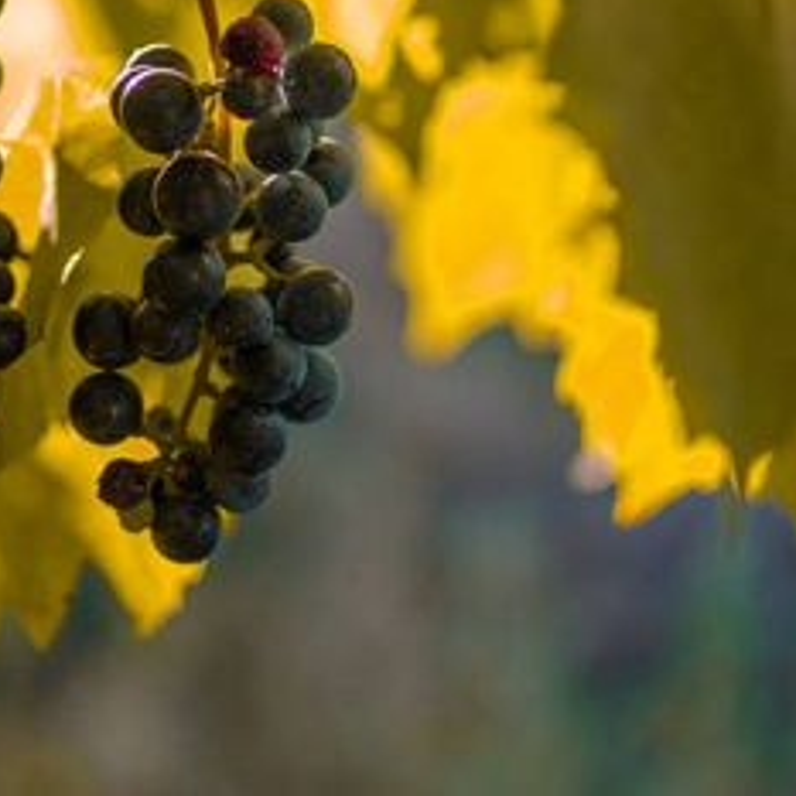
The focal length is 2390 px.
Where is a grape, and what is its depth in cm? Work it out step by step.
Pixel: (196, 196)
Edges: (162, 172), (237, 216)
Span in the image = sqrt((237 - 162)^2 + (216 - 172)^2) = 87 px
Real span: about 1.5 cm
Depth = focal length * real span / span in the image = 2390 * 1.5 / 87 = 41.2 cm
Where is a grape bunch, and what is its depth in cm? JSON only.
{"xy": [199, 268], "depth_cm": 40.7}
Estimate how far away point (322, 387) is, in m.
0.438
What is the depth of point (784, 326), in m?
0.337
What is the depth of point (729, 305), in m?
0.335
